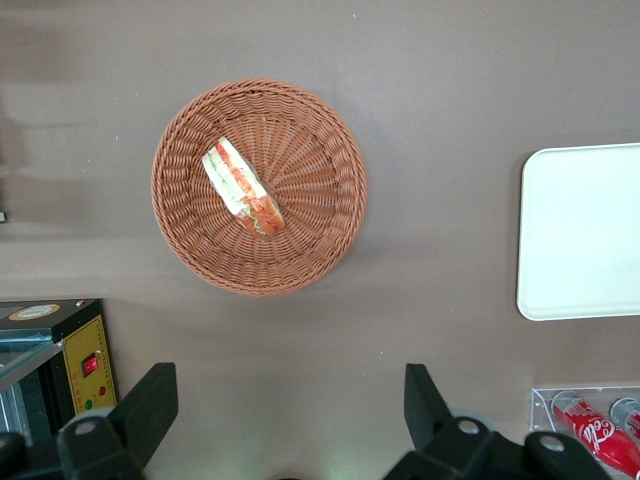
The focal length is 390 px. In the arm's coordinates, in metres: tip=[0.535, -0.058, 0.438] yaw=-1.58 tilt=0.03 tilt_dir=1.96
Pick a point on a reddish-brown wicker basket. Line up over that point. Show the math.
Reddish-brown wicker basket: pixel (303, 152)
Going straight down, the gripper lands at: (319, 230)
Gap right in the image ≈ -0.023 m
Gap up in the image ≈ 0.114 m
Image right, in the arm's axes = (cos(yaw), sin(yaw)) = (cos(-1.58), sin(-1.58)) = (-0.009, -1.000)
Image up, in the arm's axes = (-sin(yaw), cos(yaw)) = (1.000, -0.009)
Move = gap right × image right + gap up × image up = -0.023 × (-0.009, -1.000) + 0.114 × (1.000, -0.009) = (0.114, 0.022) m
Goal = tip + move = (0.535, -0.058) + (0.114, 0.022) = (0.649, -0.036) m
Distance to move = √(0.114² + 0.022²) = 0.116 m
Already lined up (within 0.02 m)? 0.116 ≥ 0.02, so no
